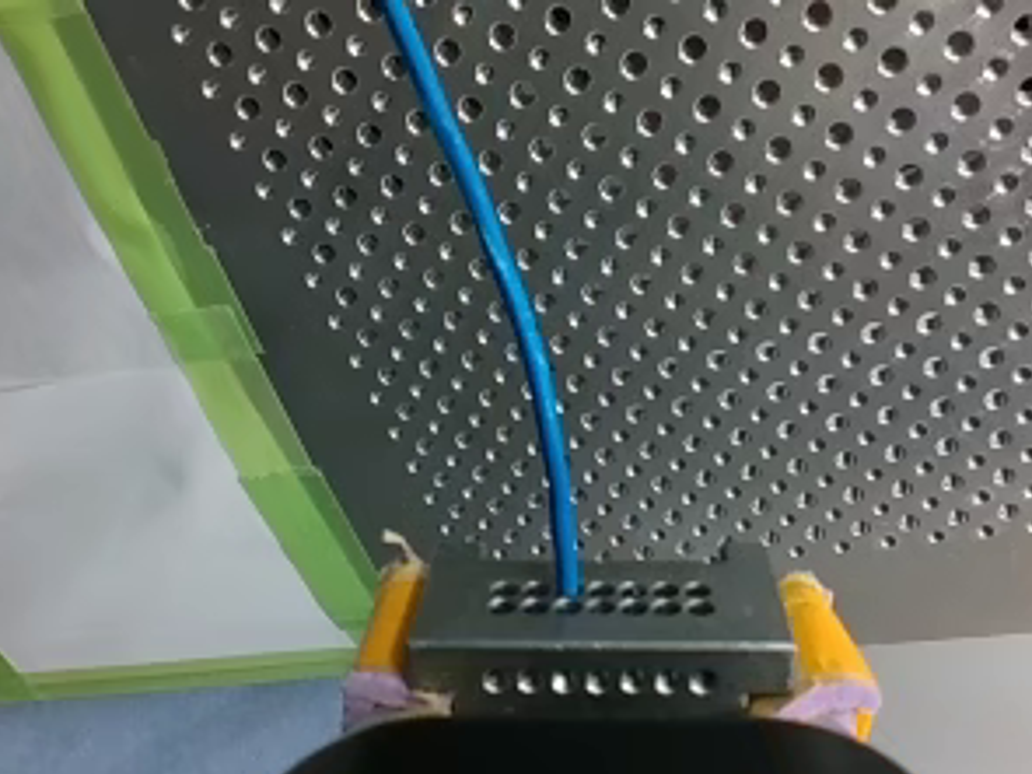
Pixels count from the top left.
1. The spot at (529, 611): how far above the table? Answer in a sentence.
It's 26.3 centimetres up.
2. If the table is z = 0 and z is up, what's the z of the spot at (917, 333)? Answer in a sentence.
It's 0.0 centimetres up.
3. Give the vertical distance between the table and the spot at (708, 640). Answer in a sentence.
Its height is 26.6 centimetres.
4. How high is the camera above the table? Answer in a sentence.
It's 34.5 centimetres up.
